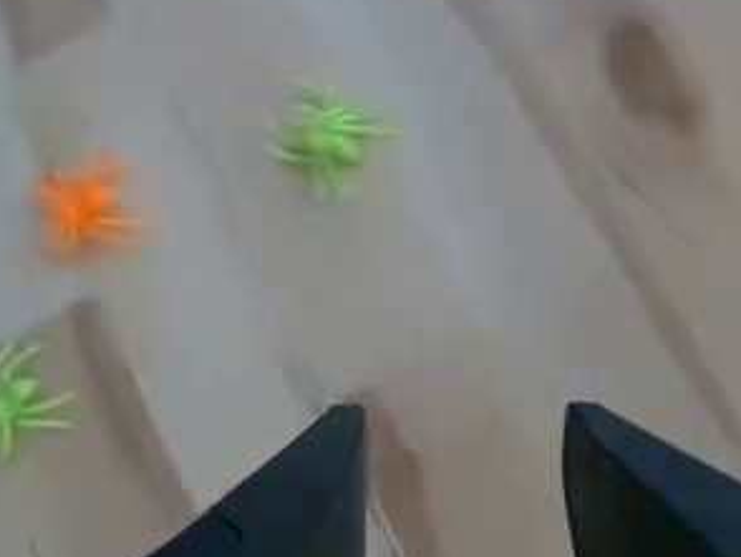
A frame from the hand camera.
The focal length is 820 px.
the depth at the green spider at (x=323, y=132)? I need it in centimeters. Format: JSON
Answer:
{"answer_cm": 21.7}
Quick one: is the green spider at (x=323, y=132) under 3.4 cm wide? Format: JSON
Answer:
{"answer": true}
